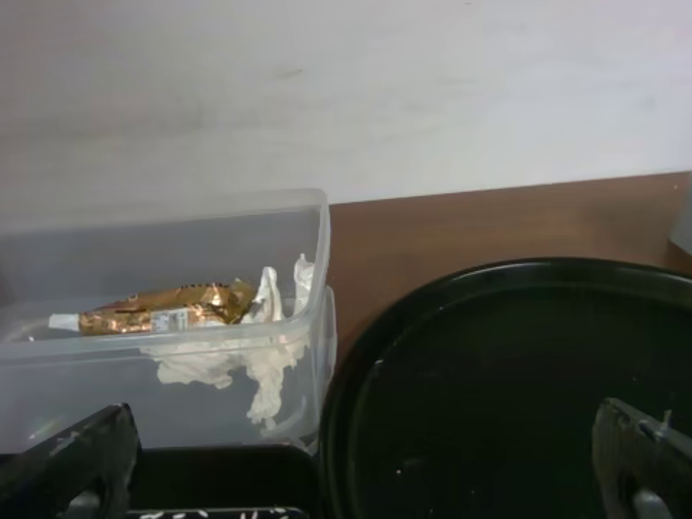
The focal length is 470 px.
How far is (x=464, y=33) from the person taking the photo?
53.1 centimetres

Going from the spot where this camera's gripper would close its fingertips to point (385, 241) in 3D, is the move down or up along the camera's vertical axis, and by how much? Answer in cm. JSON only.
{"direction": "up", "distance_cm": 5.4}

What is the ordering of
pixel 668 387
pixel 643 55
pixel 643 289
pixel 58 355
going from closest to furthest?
pixel 58 355
pixel 668 387
pixel 643 289
pixel 643 55

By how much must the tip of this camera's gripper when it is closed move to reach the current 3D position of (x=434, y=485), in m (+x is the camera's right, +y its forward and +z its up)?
(0.046, 0.166, -0.094)

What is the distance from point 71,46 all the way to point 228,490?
512mm

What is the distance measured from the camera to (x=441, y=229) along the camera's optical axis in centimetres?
53.6

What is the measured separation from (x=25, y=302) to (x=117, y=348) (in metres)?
0.29

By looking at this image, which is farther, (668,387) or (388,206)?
(388,206)

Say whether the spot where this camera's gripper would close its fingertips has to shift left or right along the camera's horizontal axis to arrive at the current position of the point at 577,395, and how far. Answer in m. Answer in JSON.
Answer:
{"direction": "right", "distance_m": 0.151}

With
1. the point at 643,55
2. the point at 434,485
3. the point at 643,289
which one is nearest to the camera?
the point at 434,485

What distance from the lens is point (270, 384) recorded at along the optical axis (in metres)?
0.27

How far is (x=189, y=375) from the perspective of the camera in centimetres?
25.2

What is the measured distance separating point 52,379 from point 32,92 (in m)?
0.45

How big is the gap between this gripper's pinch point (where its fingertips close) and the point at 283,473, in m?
0.20

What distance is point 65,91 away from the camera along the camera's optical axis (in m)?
0.55

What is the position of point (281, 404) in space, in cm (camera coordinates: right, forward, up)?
(-3.8, 28.4, -8.7)

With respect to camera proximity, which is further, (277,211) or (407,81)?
(407,81)

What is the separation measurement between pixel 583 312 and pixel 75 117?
59.1 centimetres

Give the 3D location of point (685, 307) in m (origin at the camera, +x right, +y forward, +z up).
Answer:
(0.280, 0.369, -0.040)

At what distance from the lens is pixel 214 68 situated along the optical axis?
0.55 meters

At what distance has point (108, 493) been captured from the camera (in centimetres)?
8.7

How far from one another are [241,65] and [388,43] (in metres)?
0.17

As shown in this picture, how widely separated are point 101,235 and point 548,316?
1.275ft

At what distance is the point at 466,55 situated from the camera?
1.778ft

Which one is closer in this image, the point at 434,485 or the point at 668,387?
the point at 434,485

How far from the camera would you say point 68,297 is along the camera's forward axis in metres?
0.46

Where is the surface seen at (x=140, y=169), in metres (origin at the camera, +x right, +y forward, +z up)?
(-0.257, 0.600, 0.113)
